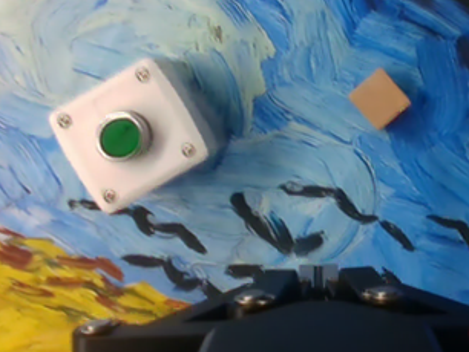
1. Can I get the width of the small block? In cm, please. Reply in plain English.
The estimated width of the small block is 2.9 centimetres.
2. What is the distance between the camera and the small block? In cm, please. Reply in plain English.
The camera sees the small block at a depth of 44.7 centimetres.
